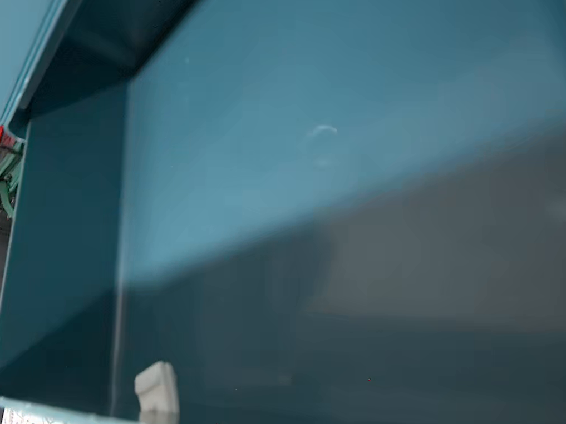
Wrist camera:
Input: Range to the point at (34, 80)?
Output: 13.4 cm.
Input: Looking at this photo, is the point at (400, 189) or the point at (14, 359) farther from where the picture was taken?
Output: The point at (14, 359).
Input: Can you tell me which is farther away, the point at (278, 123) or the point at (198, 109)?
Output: The point at (198, 109).
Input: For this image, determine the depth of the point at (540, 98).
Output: 8.4 cm.
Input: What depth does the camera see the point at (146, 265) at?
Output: 17.2 cm.
